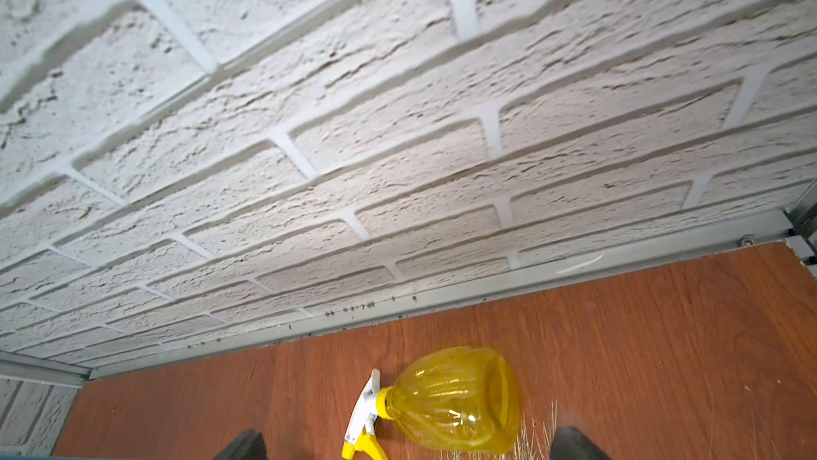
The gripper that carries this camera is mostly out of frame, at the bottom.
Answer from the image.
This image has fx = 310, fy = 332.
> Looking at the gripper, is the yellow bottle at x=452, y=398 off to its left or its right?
I'm going with right.
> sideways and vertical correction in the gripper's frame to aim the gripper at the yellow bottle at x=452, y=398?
Move 36mm right and 134mm down.
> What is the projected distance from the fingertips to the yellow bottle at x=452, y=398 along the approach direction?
140mm.
